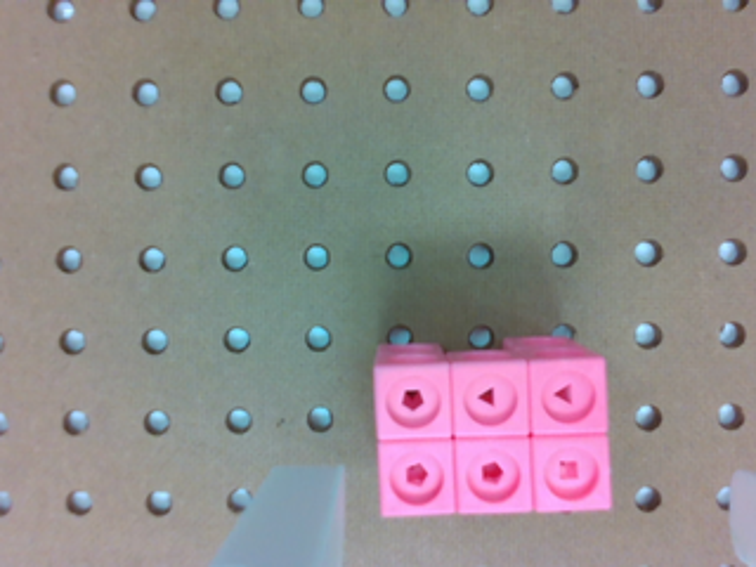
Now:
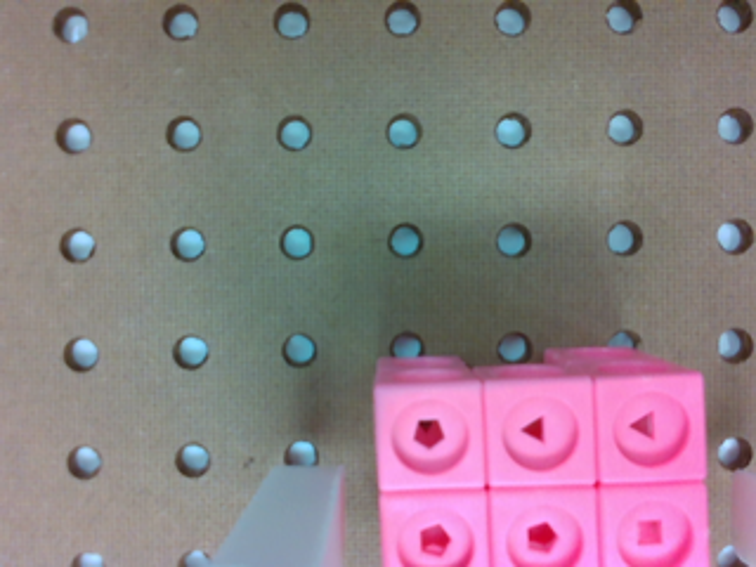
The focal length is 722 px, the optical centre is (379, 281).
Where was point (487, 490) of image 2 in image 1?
[453, 439]
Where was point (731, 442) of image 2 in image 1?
[646, 409]
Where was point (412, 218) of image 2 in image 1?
[403, 239]
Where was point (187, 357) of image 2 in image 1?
[234, 344]
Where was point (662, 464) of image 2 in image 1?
[577, 421]
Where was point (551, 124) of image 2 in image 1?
[509, 168]
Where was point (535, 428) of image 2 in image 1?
[487, 396]
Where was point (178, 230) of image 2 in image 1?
[227, 248]
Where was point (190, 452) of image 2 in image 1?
[236, 414]
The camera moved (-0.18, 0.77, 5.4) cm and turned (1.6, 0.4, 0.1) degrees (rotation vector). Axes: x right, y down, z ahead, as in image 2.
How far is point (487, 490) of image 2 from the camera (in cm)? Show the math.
Same point in image 1: (453, 439)
Lens distortion: small
With the camera's turn undone = (453, 439) rotated by (-1.6, -0.4, -0.1) degrees = (449, 460)
Disparity in x = 449 - 487 = -38 px
Pixels from centre = 449 - 379 = 70 px
Depth = (focal length * move right - pixels from centre * move ahead) / disparity = (722 * (-0.18) - 70 * 5.4) / (-38) = (-129.96 - 378) / (-38) = -507.96 / (-38) = 13.4 cm
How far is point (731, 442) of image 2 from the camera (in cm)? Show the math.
Same point in image 1: (646, 409)
Lens distortion: small
With the camera's turn undone = (646, 409) rotated by (-1.6, -0.4, -0.1) degrees = (642, 429)
Disparity in x = 642 - 731 = -89 px
Pixels from centre = 642 - 379 = 263 px
Depth = (focal length * move right - pixels from centre * move ahead) / disparity = (722 * (-0.18) - 263 * 5.4) / (-89) = (-129.96 - 1420.2) / (-89) = -1550.16 / (-89) = 17.4 cm
